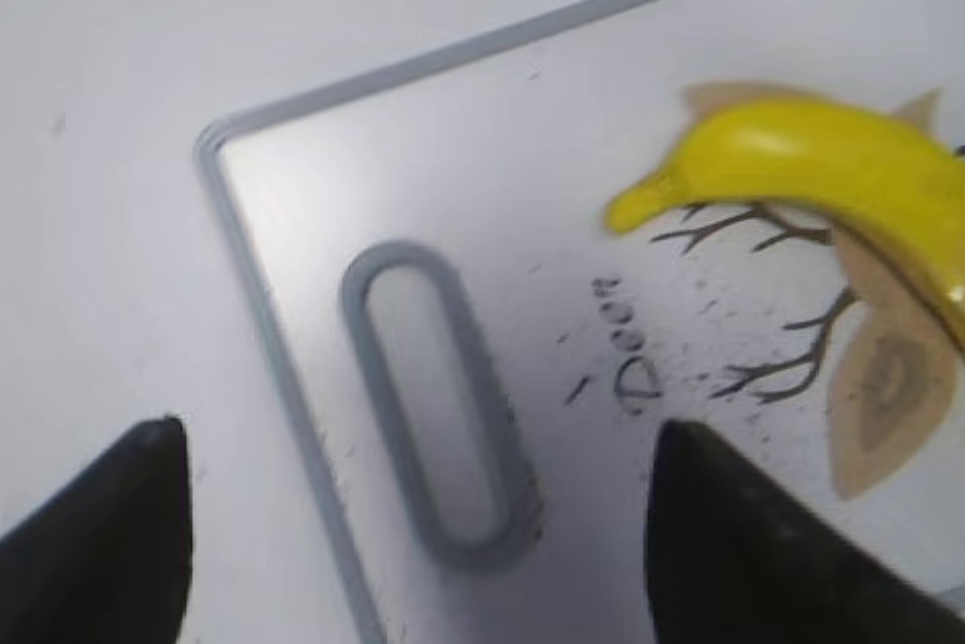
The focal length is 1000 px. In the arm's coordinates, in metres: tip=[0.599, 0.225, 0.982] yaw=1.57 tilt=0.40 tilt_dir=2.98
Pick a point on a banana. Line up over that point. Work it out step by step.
Banana: pixel (886, 210)
Where the gripper would land: (366, 350)
Gap right in the picture ≈ 0.153 m
Gap up in the picture ≈ 0.046 m
Picture right, in the arm's axes = (cos(yaw), sin(yaw)) = (cos(1.57), sin(1.57)) = (0.001, 1.000)
Picture up, in the arm's axes = (-sin(yaw), cos(yaw)) = (-1.000, 0.001)
Move = gap right × picture right + gap up × picture up = 0.153 × (0.001, 1.000) + 0.046 × (-1.000, 0.001) = (-0.046, 0.153) m
Target = tip + move = (0.599, 0.225) + (-0.046, 0.153) = (0.553, 0.378) m
Distance to move = √((-0.046)² + 0.153²) = 0.160 m
Already lined up (within 0.02 m)? 0.160 ≥ 0.02, so no
